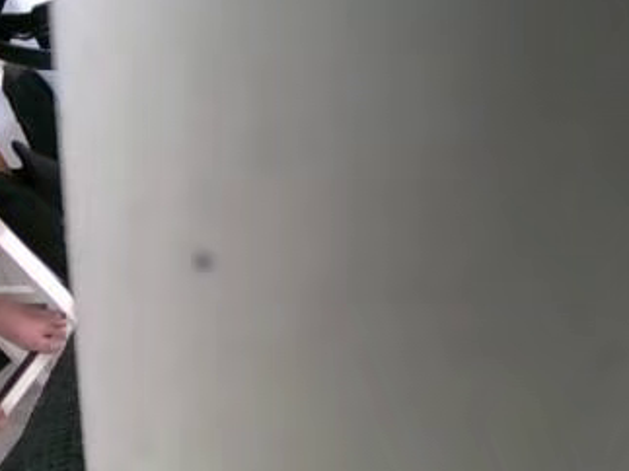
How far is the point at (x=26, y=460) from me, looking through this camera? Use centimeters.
Approx. 7.1 cm.
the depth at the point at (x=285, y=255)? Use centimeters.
Approx. 4.9 cm.
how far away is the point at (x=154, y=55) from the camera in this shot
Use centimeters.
Approx. 4.9 cm.
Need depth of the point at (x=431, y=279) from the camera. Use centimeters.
Approx. 4.9 cm.
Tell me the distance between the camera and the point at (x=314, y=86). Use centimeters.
Approx. 4.6 cm.
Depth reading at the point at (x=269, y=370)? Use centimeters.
Approx. 5.2 cm.
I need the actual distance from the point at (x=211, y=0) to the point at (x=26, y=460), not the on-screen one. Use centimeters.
Approx. 4.8 cm.
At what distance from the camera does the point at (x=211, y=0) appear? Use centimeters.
Approx. 4.7 cm.
